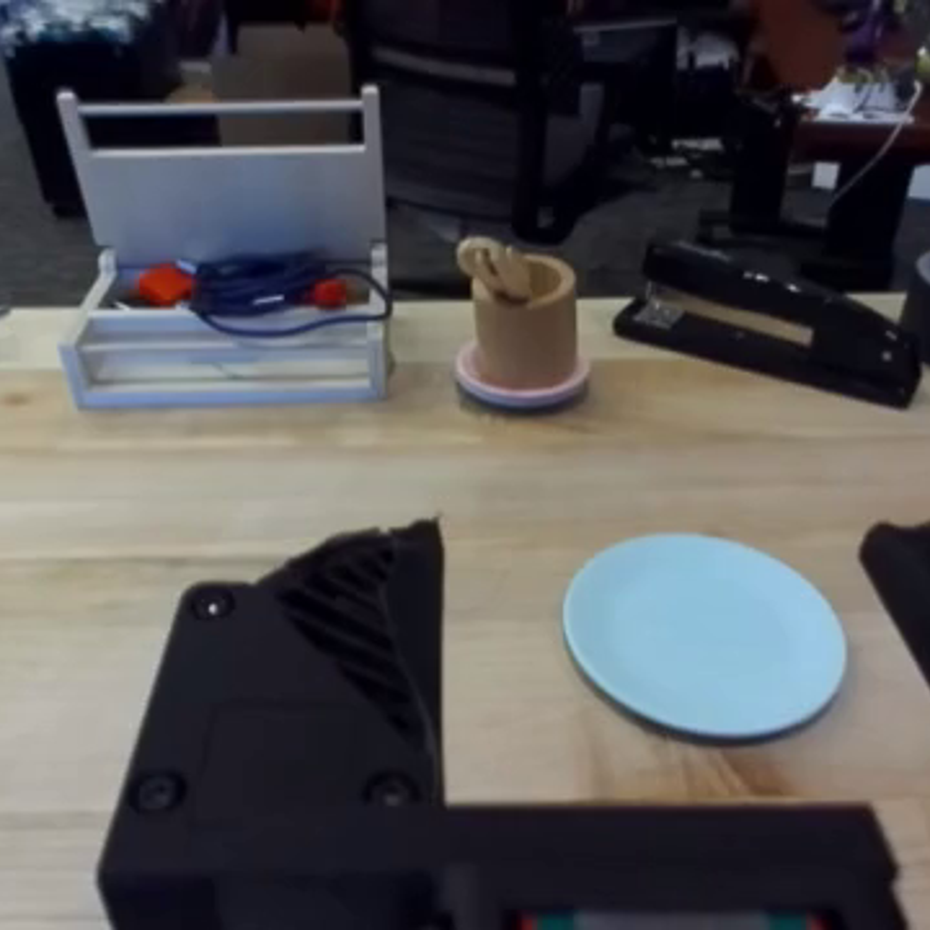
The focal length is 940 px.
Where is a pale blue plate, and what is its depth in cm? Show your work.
Location: (703, 636)
Endpoints: (567, 636), (843, 636)
Span in the image = 843 - 567 = 276 px
Physical span ≈ 11.3 cm
Depth = focal length * physical span / span in the image = 940 * 11.3 / 276 = 38.5 cm
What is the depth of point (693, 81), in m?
3.31
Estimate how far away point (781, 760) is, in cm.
34.8
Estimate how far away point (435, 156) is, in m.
1.96
